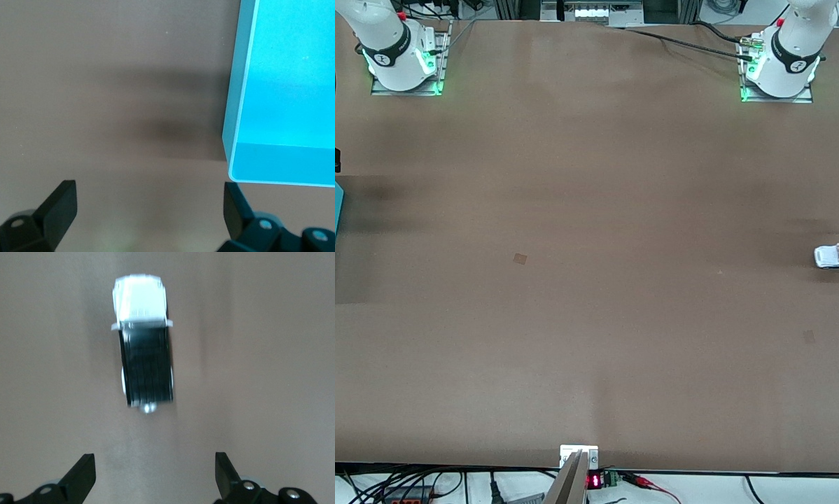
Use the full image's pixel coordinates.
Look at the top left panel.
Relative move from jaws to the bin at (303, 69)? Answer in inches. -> 8.8 right / 3.0 up / 9.3 forward
